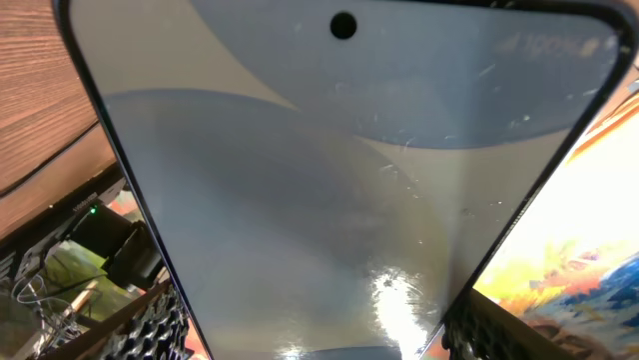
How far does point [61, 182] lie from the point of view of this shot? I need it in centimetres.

39.5 cm

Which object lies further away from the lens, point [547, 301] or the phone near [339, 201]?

point [547, 301]

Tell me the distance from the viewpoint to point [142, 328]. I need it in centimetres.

7.0 cm

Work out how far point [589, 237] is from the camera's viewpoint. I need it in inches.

40.8 in

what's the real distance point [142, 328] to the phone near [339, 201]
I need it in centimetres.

5.1 cm

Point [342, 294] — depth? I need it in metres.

0.083 m

